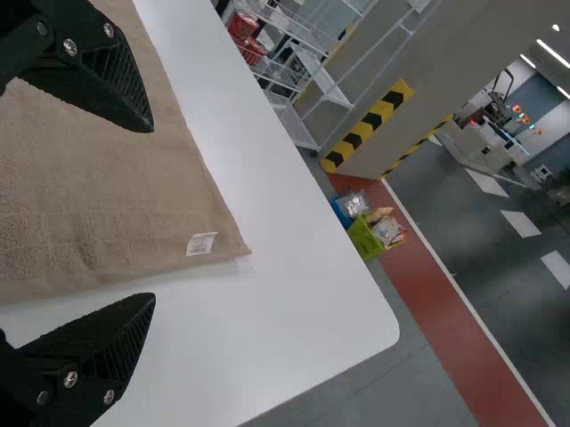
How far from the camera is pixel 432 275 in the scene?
8.611 feet

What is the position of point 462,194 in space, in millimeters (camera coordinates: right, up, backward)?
(2407, 237, -4842)

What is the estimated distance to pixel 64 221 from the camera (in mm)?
279

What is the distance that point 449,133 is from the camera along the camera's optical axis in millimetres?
6470

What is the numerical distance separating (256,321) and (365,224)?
1758 millimetres

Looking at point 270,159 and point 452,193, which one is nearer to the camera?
point 270,159

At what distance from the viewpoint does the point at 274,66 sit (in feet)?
7.578

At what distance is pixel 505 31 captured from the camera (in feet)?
6.825

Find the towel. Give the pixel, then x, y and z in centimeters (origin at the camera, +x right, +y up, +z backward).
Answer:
[106,169], at (-17.7, 4.1, -33.9)

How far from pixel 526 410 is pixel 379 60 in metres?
2.452

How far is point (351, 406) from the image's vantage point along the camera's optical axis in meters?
1.404

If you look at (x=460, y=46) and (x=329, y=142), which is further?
(x=329, y=142)

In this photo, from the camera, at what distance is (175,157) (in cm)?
41.3

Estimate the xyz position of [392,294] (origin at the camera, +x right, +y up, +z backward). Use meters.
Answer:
(0.620, -0.504, -2.104)

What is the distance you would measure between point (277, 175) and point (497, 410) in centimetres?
228.8

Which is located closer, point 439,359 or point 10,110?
point 10,110

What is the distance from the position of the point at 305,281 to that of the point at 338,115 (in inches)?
86.28

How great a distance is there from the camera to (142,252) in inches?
12.25
